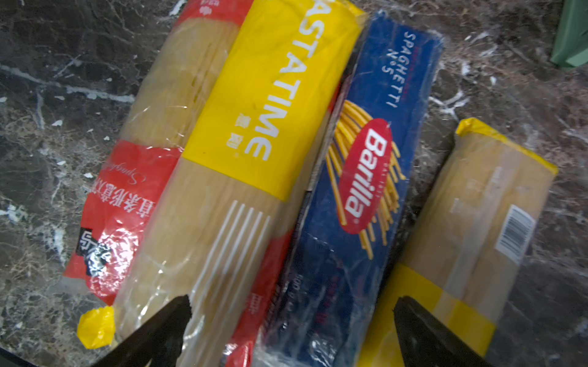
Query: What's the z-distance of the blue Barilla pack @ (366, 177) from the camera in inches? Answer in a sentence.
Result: The distance from the camera to the blue Barilla pack @ (366, 177) is 5.8 inches.
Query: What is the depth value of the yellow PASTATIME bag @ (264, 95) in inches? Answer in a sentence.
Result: The yellow PASTATIME bag @ (264, 95) is at a depth of 5.1 inches.
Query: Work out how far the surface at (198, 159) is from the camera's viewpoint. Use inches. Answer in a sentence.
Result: The distance between the camera and the surface at (198, 159) comes out to 5.1 inches.
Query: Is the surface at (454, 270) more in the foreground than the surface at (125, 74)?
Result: Yes
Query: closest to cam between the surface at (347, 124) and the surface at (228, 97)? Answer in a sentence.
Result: Between the surface at (228, 97) and the surface at (347, 124), the nearer to the camera turns out to be the surface at (228, 97).
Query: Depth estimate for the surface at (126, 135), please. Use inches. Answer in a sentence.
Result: The range from the camera to the surface at (126, 135) is 5.9 inches.
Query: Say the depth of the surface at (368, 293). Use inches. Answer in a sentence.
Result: Looking through the camera, the surface at (368, 293) is about 5.5 inches away.
